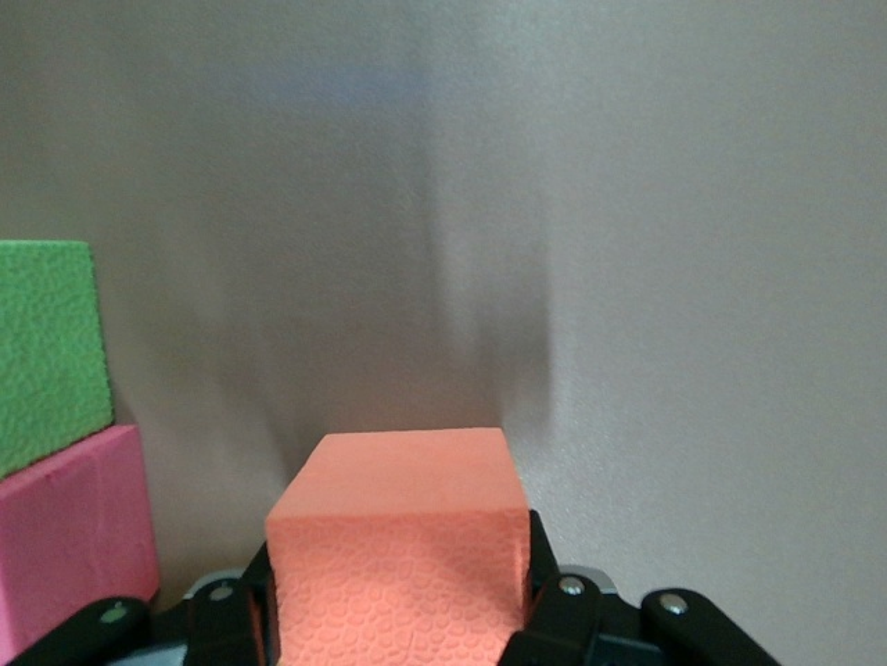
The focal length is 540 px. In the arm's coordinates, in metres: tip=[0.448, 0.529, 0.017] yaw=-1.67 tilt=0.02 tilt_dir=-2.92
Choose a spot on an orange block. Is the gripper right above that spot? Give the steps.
Orange block: at (398, 530)
Going straight down, the gripper lands at: (411, 530)
Error right in the picture ≈ 0.001 m
Error up in the picture ≈ 0.024 m
Picture right, in the arm's axes = (cos(yaw), sin(yaw)) = (cos(-1.67), sin(-1.67)) = (-0.099, -0.995)
Picture up, in the arm's axes = (-sin(yaw), cos(yaw)) = (0.995, -0.099)
Move = error right · picture right + error up · picture up = 0.001 · (-0.099, -0.995) + 0.024 · (0.995, -0.099) = (0.024, -0.003) m
Target = tip + move = (0.448, 0.529) + (0.024, -0.003) = (0.472, 0.526) m
Length of the move = √(0.024² + (-0.003)²) = 0.024 m
Lined up (within 0.02 m)? 0.024 ≥ 0.02, so no
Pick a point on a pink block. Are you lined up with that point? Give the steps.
Pink block: at (75, 512)
Going straight down, the gripper lands at: (411, 530)
Error right in the picture ≈ -0.092 m
Error up in the picture ≈ 0.014 m
Picture right, in the arm's axes = (cos(yaw), sin(yaw)) = (cos(-1.67), sin(-1.67)) = (-0.099, -0.995)
Picture up, in the arm's axes = (-sin(yaw), cos(yaw)) = (0.995, -0.099)
Move = error right · picture right + error up · picture up = -0.092 · (-0.099, -0.995) + 0.014 · (0.995, -0.099) = (0.023, 0.090) m
Target = tip + move = (0.448, 0.529) + (0.023, 0.090) = (0.471, 0.619) m
Length of the move = √(0.023² + 0.090²) = 0.093 m
Lined up (within 0.02 m)? 0.093 ≥ 0.02, so no
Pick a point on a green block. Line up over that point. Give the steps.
Green block: at (57, 403)
Going straight down, the gripper lands at: (411, 530)
Error right in the picture ≈ -0.100 m
Error up in the picture ≈ 0.042 m
Picture right, in the arm's axes = (cos(yaw), sin(yaw)) = (cos(-1.67), sin(-1.67)) = (-0.099, -0.995)
Picture up, in the arm's axes = (-sin(yaw), cos(yaw)) = (0.995, -0.099)
Move = error right · picture right + error up · picture up = -0.100 · (-0.099, -0.995) + 0.042 · (0.995, -0.099) = (0.052, 0.095) m
Target = tip + move = (0.448, 0.529) + (0.052, 0.095) = (0.500, 0.624) m
Length of the move = √(0.052² + 0.095²) = 0.108 m
Lined up already (within 0.02 m)? 0.108 ≥ 0.02, so no
